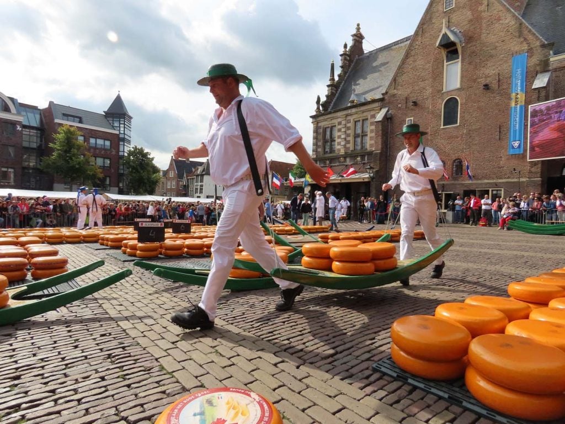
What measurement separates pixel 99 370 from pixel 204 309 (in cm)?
91

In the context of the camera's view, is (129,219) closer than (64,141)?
Yes

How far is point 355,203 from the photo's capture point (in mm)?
31234

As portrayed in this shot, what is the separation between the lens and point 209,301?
119 inches

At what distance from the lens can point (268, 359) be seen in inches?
98.7

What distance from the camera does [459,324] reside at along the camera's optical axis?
7.64 ft

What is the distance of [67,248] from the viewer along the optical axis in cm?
948

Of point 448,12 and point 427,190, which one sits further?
point 448,12

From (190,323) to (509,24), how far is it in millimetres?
28802

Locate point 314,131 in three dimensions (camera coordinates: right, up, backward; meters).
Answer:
(3.24, 8.27, -35.59)

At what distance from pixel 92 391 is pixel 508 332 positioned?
8.58 ft

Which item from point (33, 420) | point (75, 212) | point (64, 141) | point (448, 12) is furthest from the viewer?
point (64, 141)

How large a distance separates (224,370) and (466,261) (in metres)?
6.61

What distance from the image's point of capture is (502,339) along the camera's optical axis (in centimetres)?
198

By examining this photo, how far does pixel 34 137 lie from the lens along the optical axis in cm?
4844

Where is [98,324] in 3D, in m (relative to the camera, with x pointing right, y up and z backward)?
(-1.73, -1.06, -3.27)

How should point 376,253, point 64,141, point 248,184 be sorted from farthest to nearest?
1. point 64,141
2. point 376,253
3. point 248,184

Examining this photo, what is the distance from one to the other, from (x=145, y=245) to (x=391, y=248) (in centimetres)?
544

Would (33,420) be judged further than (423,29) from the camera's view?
No

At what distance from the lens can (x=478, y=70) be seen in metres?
24.4

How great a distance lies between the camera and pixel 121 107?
200 feet

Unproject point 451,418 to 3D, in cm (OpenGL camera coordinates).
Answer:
(88, -108, -183)

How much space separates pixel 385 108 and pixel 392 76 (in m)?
4.22
